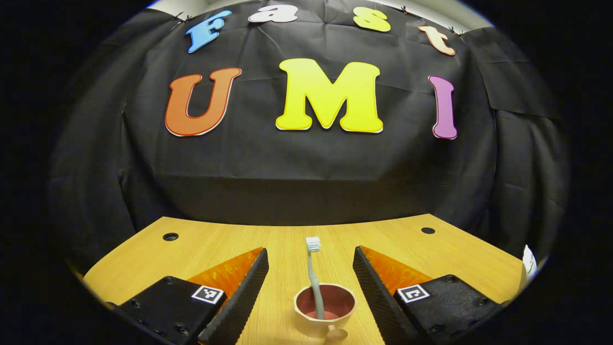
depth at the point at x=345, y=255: 35.6 centimeters
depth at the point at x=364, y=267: 10.7 centimeters
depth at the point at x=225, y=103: 47.7 centimeters
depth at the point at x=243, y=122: 48.6 centimeters
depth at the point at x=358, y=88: 50.1 centimeters
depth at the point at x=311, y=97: 49.4 centimeters
